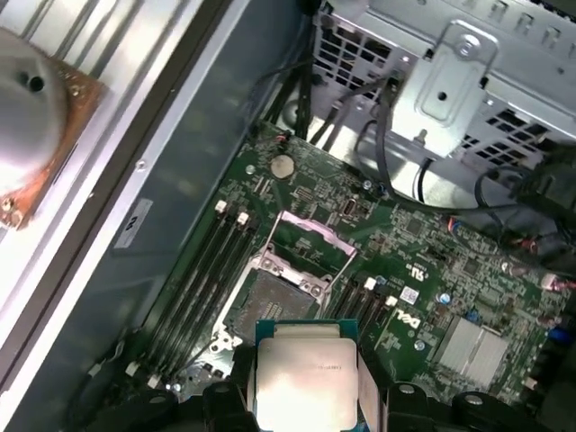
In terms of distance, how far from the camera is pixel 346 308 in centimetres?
29.5

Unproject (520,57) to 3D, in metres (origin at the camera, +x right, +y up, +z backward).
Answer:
(0.152, 0.106, -0.229)

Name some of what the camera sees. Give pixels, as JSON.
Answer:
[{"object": "thin silver-frame cpu cover", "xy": [312, 226]}]

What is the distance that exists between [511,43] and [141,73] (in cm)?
30.4

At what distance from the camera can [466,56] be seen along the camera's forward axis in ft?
0.753

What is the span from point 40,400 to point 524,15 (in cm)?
37.6

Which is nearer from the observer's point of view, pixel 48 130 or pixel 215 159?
pixel 215 159

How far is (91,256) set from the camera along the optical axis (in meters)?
0.154

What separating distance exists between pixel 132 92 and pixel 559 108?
0.342 metres

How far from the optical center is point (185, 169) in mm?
224

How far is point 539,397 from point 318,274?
0.207 metres

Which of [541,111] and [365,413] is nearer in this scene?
[365,413]

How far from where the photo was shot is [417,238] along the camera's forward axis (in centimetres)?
30.2

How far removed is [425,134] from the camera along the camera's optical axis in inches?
8.88

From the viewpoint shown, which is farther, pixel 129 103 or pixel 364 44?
pixel 129 103

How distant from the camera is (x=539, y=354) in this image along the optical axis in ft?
0.962

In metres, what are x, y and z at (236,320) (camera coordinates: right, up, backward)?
(-0.041, -0.083, -0.295)

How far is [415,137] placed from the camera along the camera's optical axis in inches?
8.90
